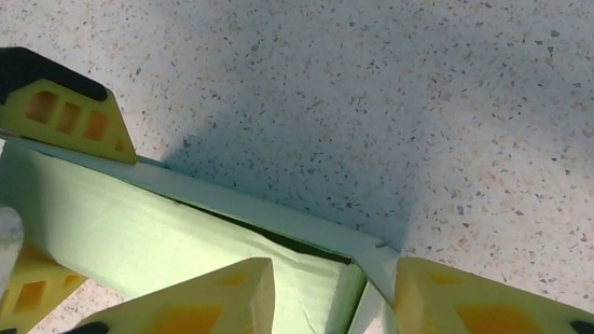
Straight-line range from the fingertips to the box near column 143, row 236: 7.9 centimeters.
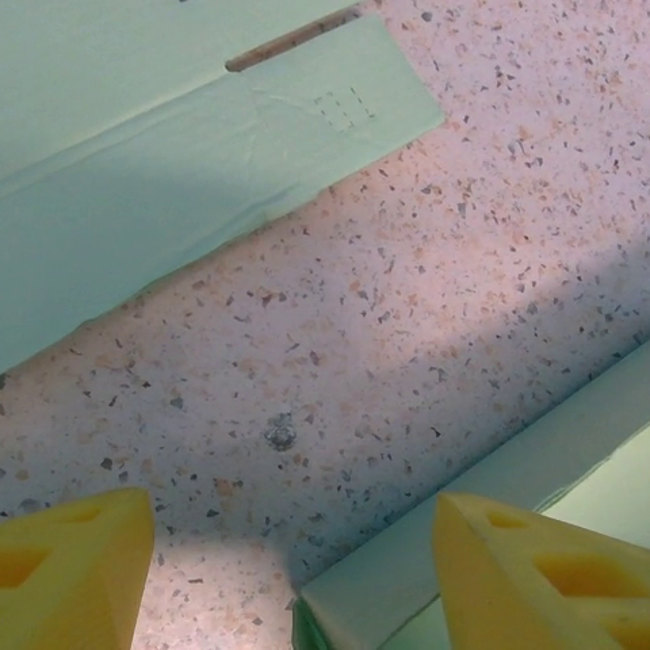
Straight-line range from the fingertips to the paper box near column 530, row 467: 6.7 centimeters.
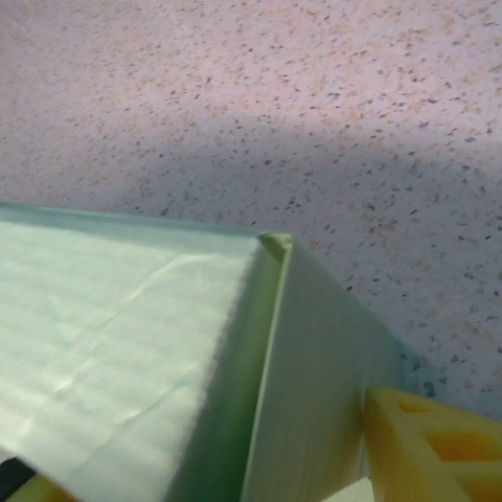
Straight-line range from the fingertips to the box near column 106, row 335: 4.8 centimeters.
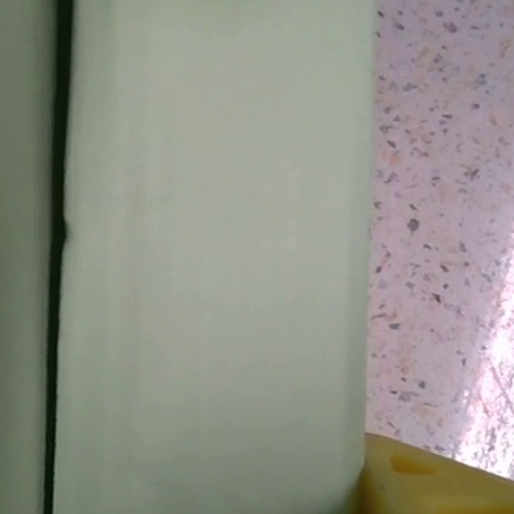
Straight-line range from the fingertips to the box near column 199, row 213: 4.7 centimeters.
